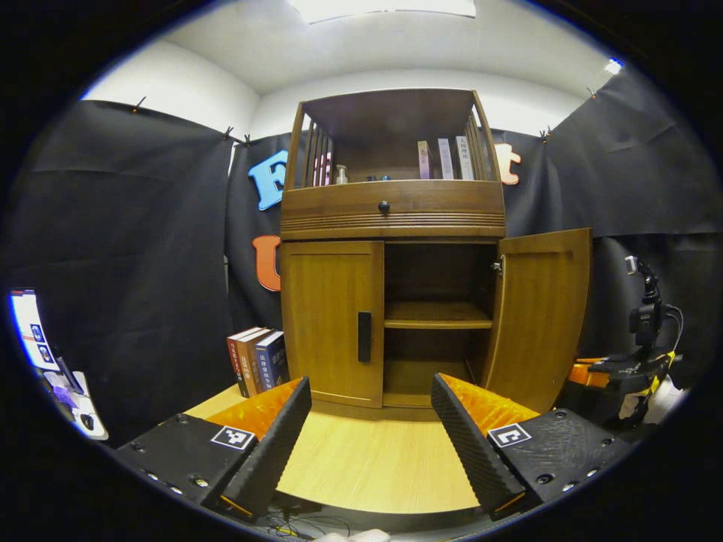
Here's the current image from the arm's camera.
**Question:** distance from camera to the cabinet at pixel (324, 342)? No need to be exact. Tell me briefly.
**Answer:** 22 inches, roughly.

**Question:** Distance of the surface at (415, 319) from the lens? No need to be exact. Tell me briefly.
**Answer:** About 22 inches from the camera.

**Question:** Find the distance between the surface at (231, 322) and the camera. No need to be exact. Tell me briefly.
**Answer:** I'd say 42 inches.

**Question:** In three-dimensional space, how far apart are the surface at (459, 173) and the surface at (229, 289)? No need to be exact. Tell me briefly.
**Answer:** My estimate is 46 inches.

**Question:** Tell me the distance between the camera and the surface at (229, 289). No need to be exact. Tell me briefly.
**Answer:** Approximately 43 inches.

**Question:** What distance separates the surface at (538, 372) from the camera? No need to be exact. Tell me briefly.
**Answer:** 12 inches or so.

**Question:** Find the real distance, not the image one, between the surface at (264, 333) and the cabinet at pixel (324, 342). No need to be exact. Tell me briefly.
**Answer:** It's about 10 inches.

